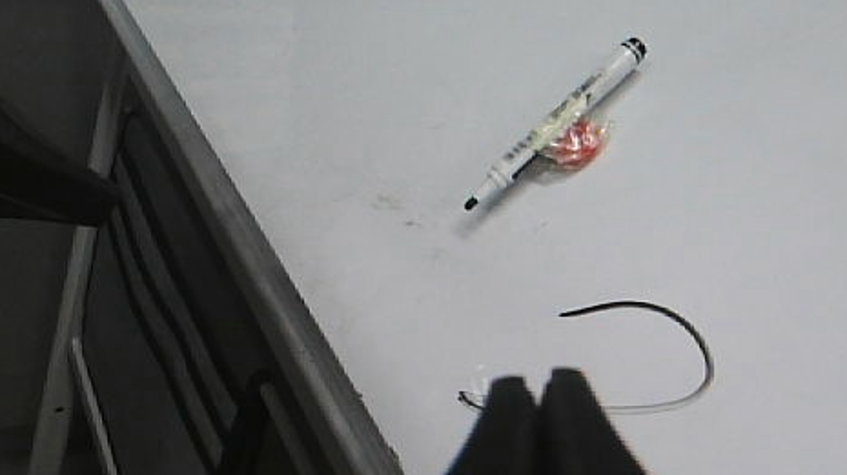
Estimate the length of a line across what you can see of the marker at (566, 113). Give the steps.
True size ≈ 13.6 cm
Opposite edges: (465, 208), (642, 43)
Apparent size = √((642 − 465)² + (208 − 43)²) = 242 px
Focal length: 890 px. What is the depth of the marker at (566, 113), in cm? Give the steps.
Depth = focal length × true size / apparent size = 890 × 13.6 / 242 = 50.0 cm
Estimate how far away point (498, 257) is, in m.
0.471
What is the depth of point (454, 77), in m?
0.563
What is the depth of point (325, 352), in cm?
47.7
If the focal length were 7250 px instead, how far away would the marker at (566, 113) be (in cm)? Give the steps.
Depth = focal length × true size / apparent size = 7250 × 13.6 / 242 = 407.4 cm
